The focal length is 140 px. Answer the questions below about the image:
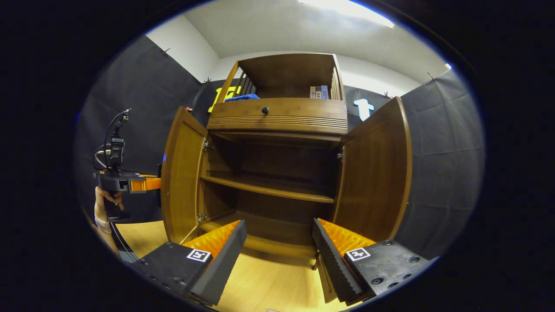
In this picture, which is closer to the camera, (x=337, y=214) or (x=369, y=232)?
(x=369, y=232)

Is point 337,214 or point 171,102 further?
point 171,102

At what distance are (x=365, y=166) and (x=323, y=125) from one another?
0.759ft

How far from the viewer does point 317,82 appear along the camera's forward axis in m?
0.820

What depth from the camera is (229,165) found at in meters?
0.741

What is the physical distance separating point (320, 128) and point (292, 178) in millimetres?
424

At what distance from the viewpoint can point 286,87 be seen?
952 millimetres

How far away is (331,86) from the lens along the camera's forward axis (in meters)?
0.811

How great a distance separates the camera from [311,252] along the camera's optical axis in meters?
0.451

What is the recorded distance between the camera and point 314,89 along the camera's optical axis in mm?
731

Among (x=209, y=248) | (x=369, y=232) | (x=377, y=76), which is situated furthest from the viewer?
(x=377, y=76)

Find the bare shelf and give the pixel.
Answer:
(269,188)

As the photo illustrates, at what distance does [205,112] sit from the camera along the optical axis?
3.526 feet

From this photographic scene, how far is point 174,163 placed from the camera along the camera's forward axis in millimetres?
370

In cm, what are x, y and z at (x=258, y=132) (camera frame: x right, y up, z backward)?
(-7.5, 11.3, -50.2)

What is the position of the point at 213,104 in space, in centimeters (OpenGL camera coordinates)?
(-59.6, 57.0, -108.6)

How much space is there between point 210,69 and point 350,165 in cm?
231.2

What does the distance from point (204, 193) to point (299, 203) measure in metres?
0.530
